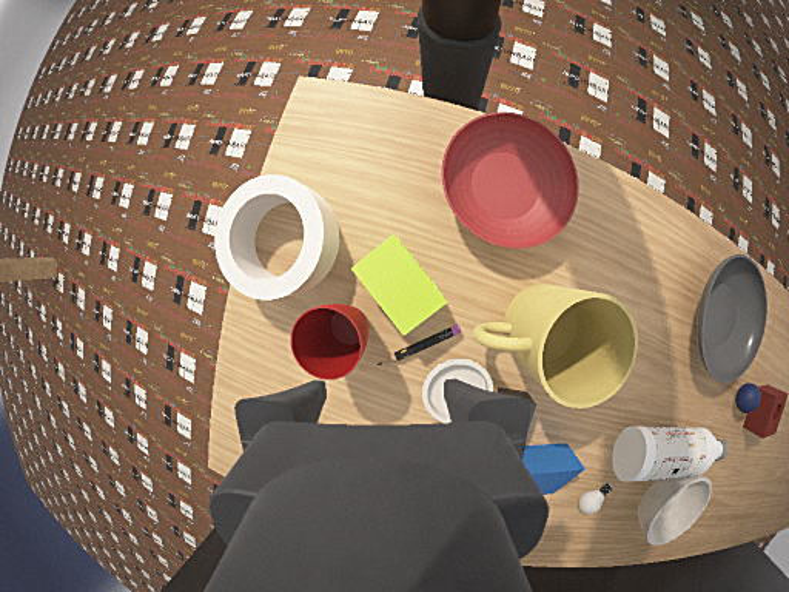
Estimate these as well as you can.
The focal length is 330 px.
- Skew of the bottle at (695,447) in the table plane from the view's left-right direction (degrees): 10
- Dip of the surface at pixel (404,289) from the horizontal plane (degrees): 0
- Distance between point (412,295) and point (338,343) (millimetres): 92
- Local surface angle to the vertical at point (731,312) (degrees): 88
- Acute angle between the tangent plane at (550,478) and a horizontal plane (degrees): 35
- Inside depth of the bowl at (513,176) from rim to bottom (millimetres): 30
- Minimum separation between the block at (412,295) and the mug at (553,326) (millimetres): 30
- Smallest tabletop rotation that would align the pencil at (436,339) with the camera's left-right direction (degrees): 26
